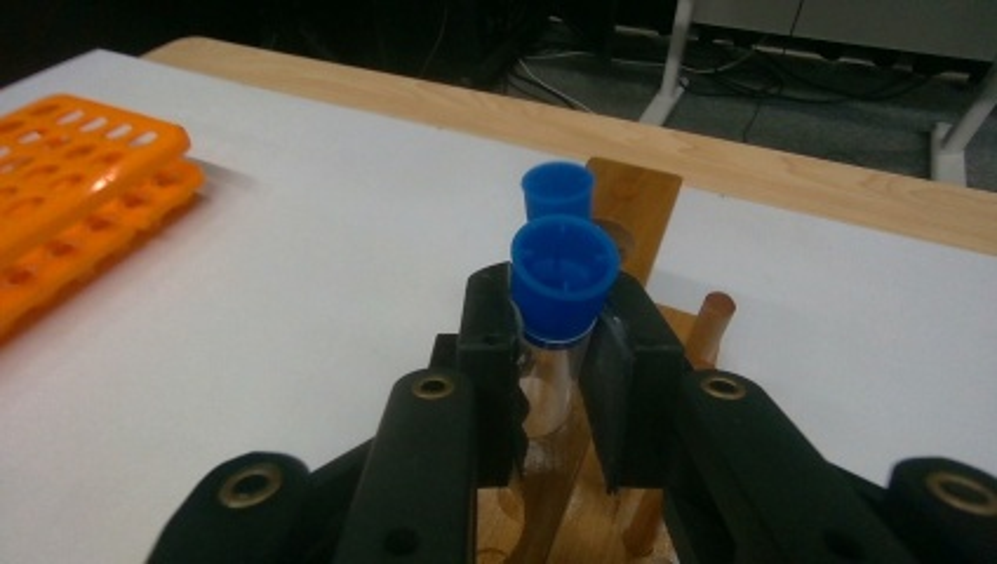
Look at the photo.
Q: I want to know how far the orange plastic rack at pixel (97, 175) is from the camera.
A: About 26.8 cm.
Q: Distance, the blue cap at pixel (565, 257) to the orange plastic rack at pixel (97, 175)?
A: I'd say 29.5 cm.
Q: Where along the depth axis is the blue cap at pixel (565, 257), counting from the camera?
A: It's about 8.0 cm away.
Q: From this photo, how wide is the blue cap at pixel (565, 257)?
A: It measures about 1.5 cm.
